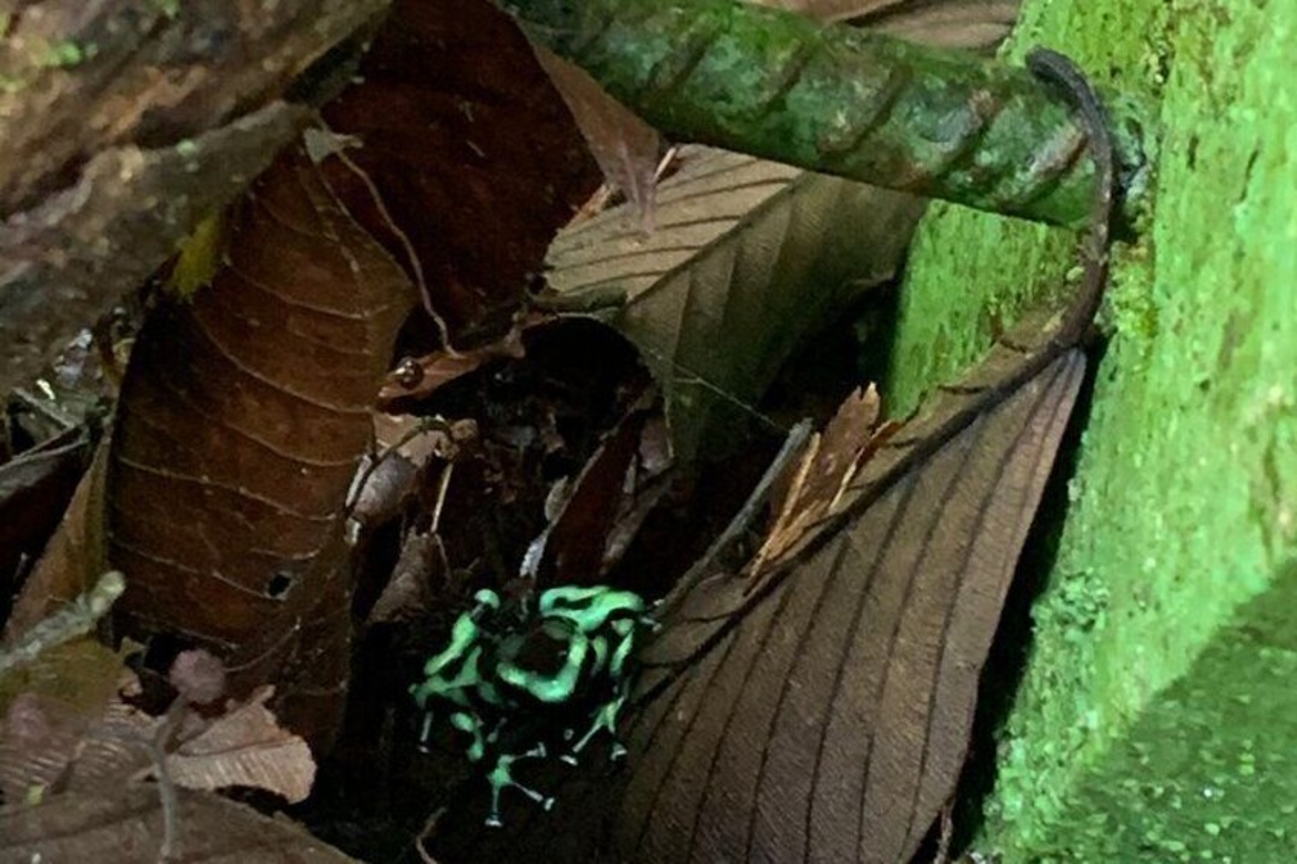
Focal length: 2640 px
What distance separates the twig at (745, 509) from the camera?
I'd estimate 43.9 cm.

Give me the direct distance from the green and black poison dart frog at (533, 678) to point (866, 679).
~7.1 cm

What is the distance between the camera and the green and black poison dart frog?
Around 44.5 cm.

